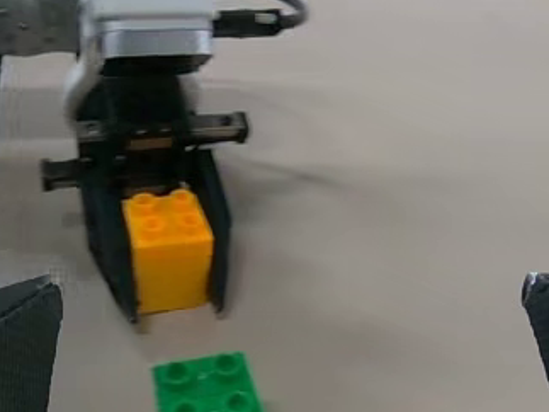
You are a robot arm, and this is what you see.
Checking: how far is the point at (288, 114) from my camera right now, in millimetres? 417mm
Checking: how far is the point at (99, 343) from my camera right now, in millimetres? 262mm
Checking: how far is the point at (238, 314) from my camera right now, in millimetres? 280mm
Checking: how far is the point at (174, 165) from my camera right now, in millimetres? 299mm
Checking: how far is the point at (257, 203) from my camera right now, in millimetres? 343mm
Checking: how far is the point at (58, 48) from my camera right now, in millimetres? 329mm
